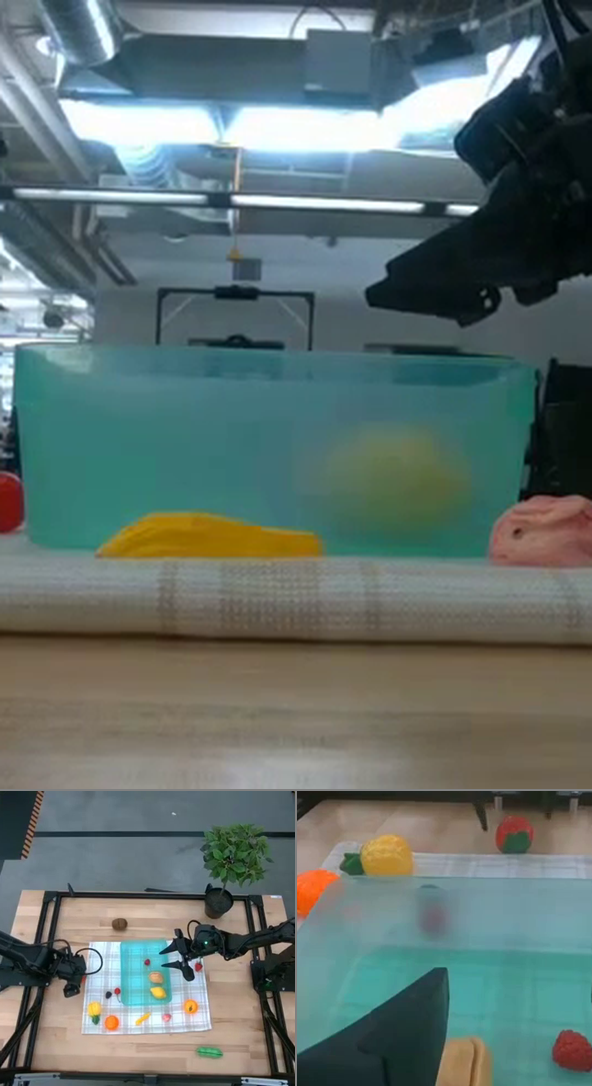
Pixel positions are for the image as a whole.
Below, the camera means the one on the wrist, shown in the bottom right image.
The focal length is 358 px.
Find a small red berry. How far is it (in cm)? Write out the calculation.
Position in the image: (575, 1052)
Opposite edges: (571, 1069), (581, 1034)
Size in pixels = sqrt((581 - 571)^2 + (1069 - 1034)^2) = 36 px
True size ≈ 2.1 cm
Distance from the camera = focal length * true size / size in pixels = 358 * 2.1 / 36 = 20.9 cm
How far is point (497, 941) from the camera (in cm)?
30.2
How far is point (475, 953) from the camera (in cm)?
30.3
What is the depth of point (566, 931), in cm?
28.8
